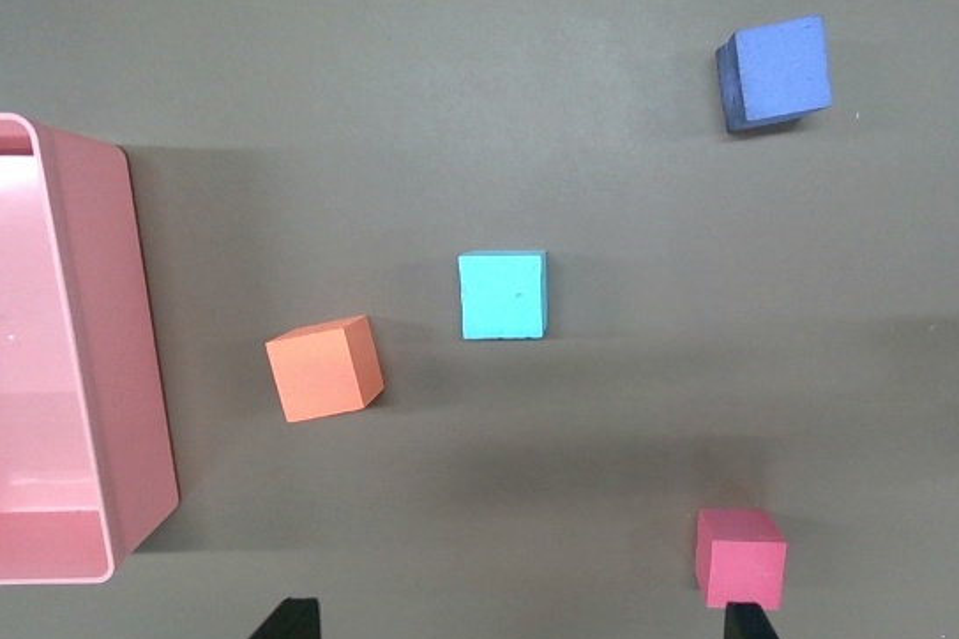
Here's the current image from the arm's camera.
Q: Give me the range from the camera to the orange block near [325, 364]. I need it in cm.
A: 49.6 cm
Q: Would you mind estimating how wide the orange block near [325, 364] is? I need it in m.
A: 0.077 m
